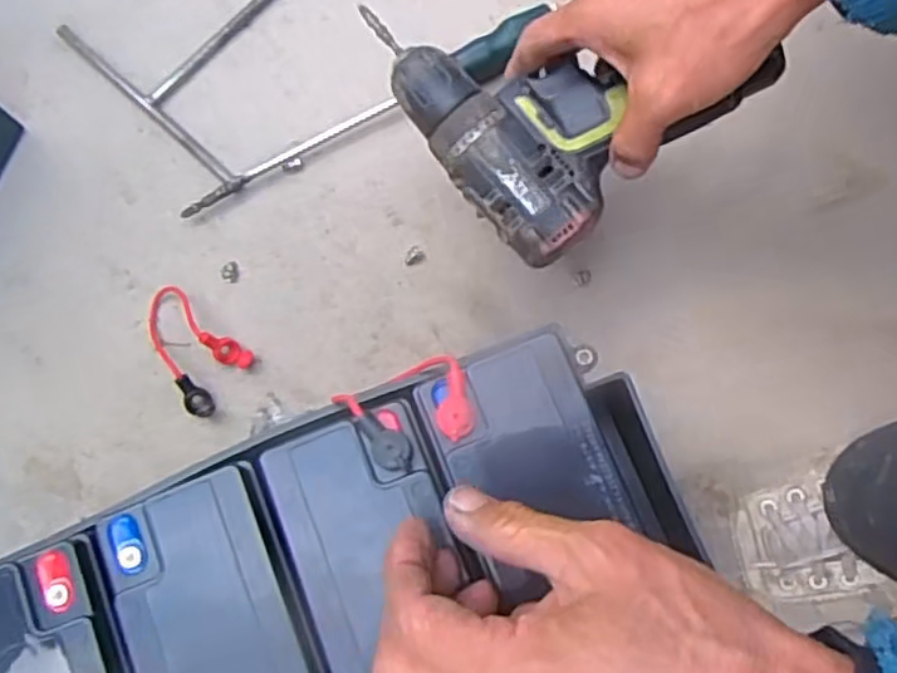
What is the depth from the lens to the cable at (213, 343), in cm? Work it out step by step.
Edges: (159, 289), (250, 369)
Actual size across the view ~ 8.0 cm
Size in pixels = sqrt((250 - 159)**2 + (369 - 289)**2) = 121 px
Focal length ~ 820 px
Distance from the camera = focal length * actual size / size in pixels = 820 * 8.0 / 121 = 54.2 cm
